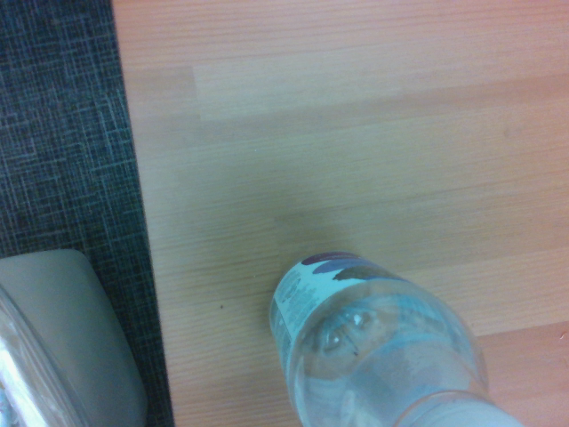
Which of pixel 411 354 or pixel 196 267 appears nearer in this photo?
pixel 411 354

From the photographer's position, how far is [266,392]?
25.7 cm

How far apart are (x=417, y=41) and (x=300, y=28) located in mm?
56

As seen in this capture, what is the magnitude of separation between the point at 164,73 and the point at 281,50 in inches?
2.14

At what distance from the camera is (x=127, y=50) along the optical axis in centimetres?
24.1

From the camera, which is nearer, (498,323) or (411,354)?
(411,354)

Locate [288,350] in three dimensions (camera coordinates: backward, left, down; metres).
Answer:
(-0.179, -0.001, 0.047)

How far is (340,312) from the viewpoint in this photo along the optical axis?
0.545 ft

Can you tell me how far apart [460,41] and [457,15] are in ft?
0.040

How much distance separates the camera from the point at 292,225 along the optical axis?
0.833 ft

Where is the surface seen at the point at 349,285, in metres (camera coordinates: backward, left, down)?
(-0.176, -0.021, 0.025)

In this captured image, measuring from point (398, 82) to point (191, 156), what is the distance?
103 millimetres

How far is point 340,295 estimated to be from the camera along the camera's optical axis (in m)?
0.173

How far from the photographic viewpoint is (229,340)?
25.4cm

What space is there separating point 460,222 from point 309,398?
139 mm

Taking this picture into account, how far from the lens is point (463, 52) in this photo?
258 millimetres

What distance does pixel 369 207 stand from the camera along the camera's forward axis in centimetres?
25.8

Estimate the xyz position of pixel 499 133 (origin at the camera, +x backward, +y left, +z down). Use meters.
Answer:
(-0.263, -0.103, -0.035)

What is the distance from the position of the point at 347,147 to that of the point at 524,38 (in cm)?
10.1

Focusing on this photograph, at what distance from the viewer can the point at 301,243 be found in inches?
10.04
